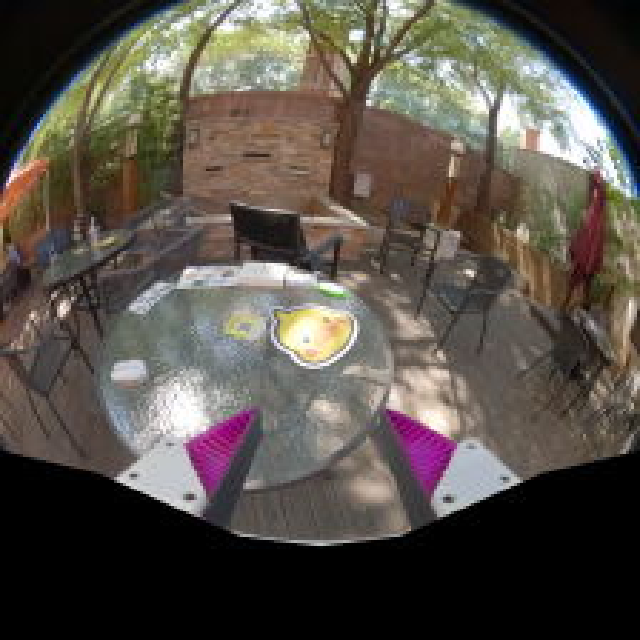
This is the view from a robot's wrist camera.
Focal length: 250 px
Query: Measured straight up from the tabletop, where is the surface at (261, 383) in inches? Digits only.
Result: 0
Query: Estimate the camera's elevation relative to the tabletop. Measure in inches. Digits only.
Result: 16
